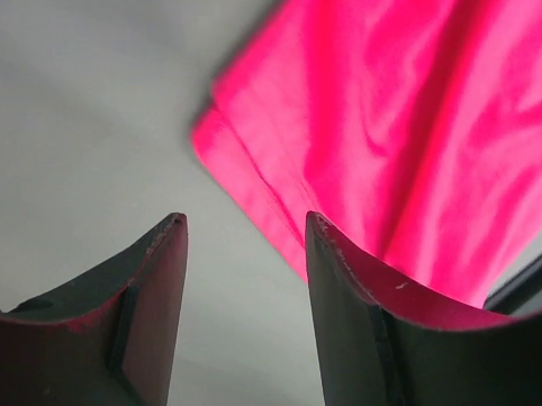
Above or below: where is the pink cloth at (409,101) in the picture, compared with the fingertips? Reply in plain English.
In the picture, the pink cloth at (409,101) is above the fingertips.
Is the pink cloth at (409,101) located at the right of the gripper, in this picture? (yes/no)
Yes.
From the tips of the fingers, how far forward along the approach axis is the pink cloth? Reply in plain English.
0.094 meters.
